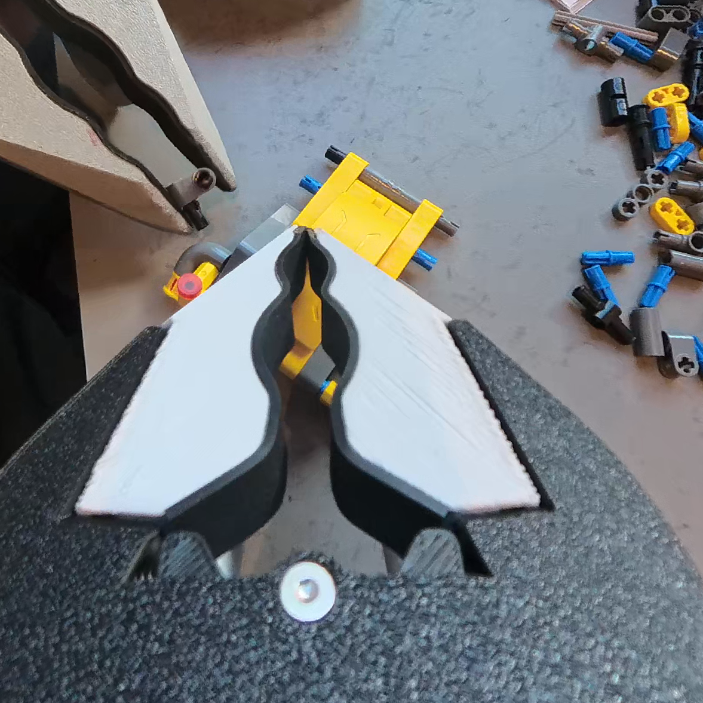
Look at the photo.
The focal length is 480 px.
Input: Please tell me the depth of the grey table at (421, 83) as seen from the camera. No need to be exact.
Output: Its depth is about 18 cm.
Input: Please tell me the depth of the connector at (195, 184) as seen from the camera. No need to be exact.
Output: Its depth is about 14 cm.
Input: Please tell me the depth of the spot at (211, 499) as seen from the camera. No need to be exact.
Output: Its depth is about 7 cm.
